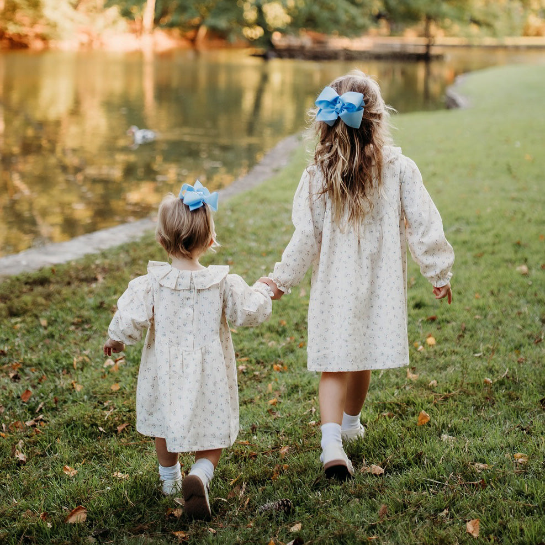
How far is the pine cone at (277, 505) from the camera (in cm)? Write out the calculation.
Endpoints: (258, 507), (292, 506)
Physical size: about 13.3 cm
Apparent size = sqrt((292 - 258)^2 + (507 - 506)^2) = 34 px
Focal length: about 640 px
Distance from the camera = focal length * physical size / apparent size = 640 * 13.3 / 34 = 250.4 cm
